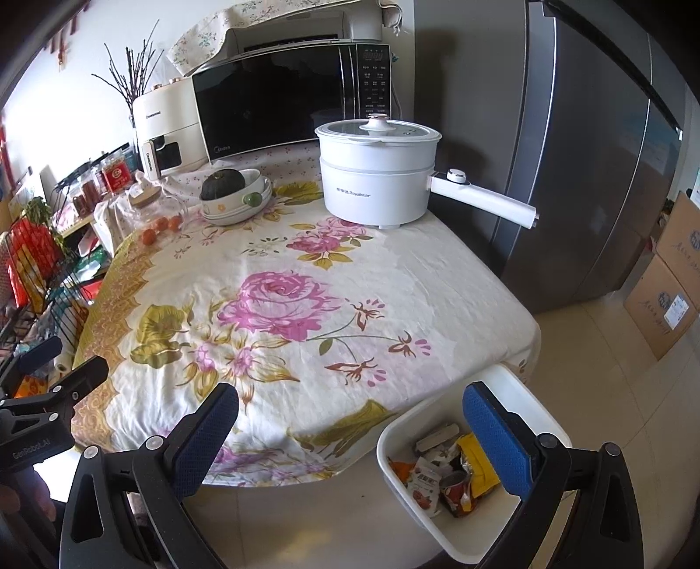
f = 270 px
How far away does the spot at [560, 199] sit from the point where this was shot? Answer in centimeters.
37.7 centimeters
How far away does the spot at [507, 148] sit from the point where this was shot? Answer in centimeters.
38.8 centimeters
How far away does the spot at [407, 427] sit from the point where this was shot? Answer in centimeters.
34.9 centimeters
How far away does the spot at [316, 184] sit from the point where this was shot? Answer in centimeters.
62.7 centimeters
How far away does the spot at [196, 459] sit from the point where this was shot? Answer in centimeters.
7.0 centimeters
How far away does the spot at [327, 304] sit from the point where this was shot? Answer in centimeters.
36.2 centimeters
Guess how far the spot at [246, 152] is from the lens. Answer in centimeters.
56.0 centimeters
